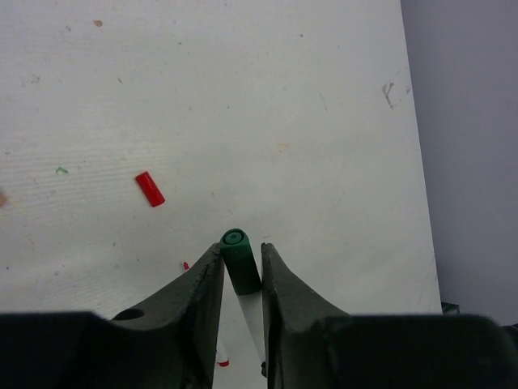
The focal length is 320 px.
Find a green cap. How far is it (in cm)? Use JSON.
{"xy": [235, 245], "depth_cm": 13.5}
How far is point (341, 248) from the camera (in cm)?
43.7
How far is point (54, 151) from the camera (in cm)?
23.5
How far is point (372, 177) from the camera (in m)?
0.493
